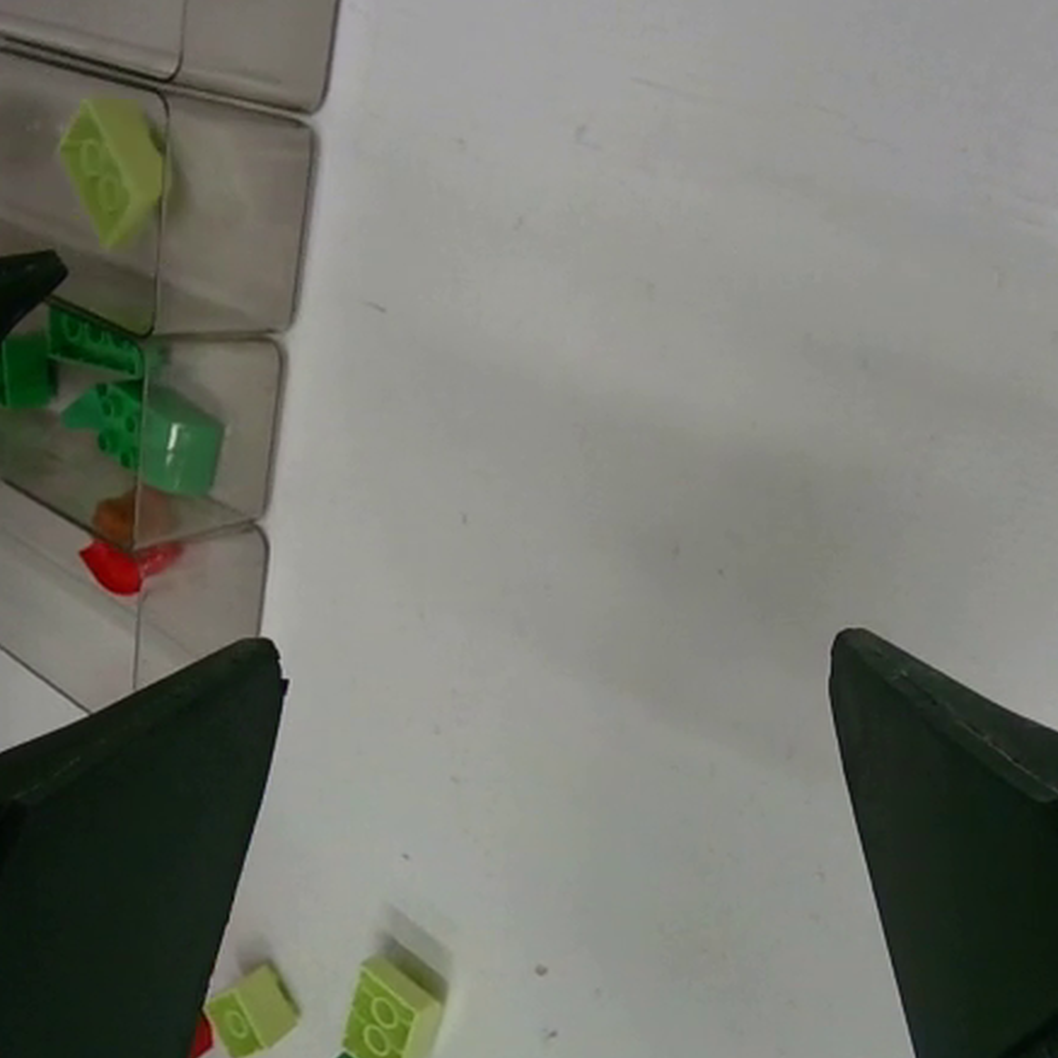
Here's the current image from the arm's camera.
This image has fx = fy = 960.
What's the minimum gripper opening that fits around the small green brick at 252,1013? Measure in cm. Roughly is fine.
4 centimeters
